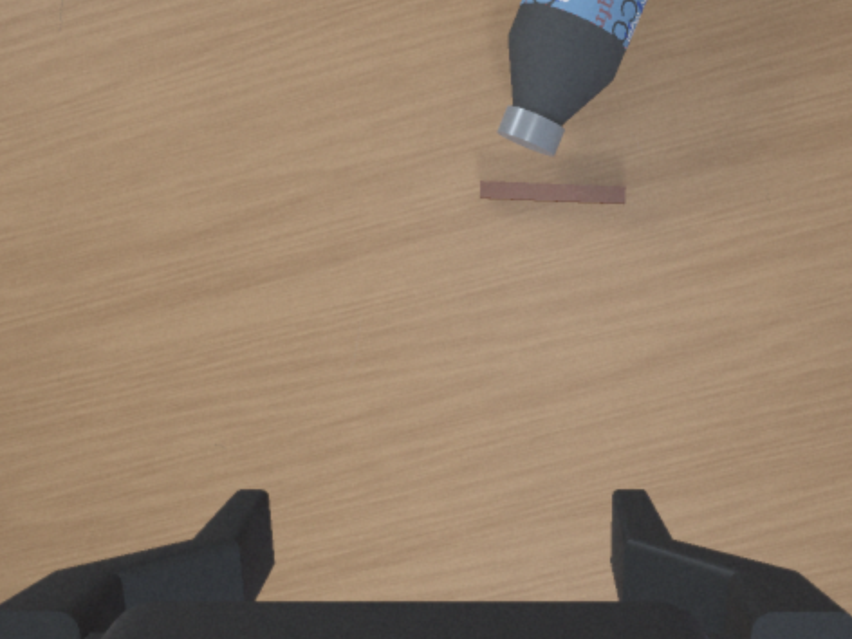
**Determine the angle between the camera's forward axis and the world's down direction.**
9°.

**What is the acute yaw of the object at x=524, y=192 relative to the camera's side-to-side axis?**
2°.

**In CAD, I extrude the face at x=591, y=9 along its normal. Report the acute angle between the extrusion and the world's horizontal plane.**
77°.

